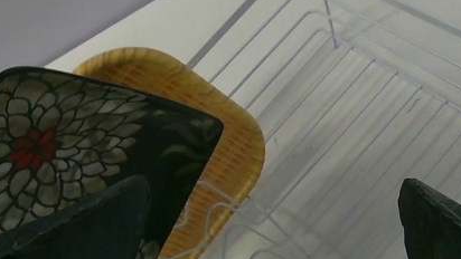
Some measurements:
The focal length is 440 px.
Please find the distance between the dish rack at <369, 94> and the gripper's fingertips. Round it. 33 cm.
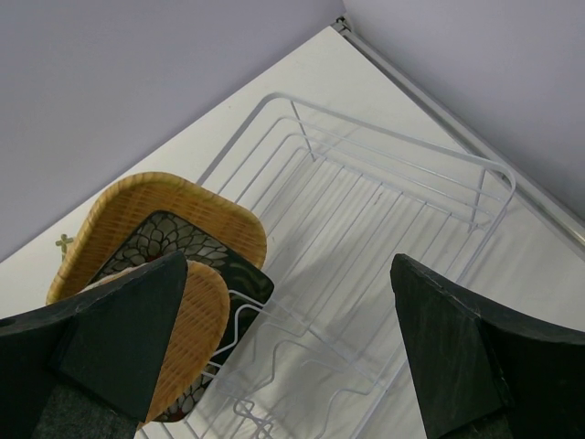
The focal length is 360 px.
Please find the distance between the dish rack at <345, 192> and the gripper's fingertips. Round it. 34 cm.
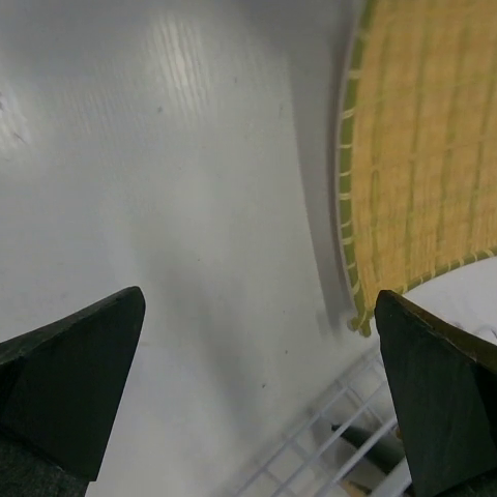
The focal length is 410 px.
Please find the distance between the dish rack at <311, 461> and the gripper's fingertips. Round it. 24 cm.
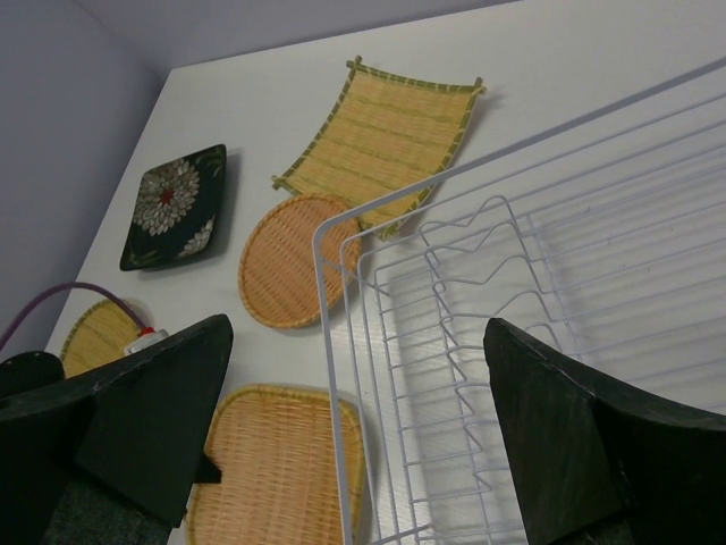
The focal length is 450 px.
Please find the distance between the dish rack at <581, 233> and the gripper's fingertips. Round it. 35 cm.
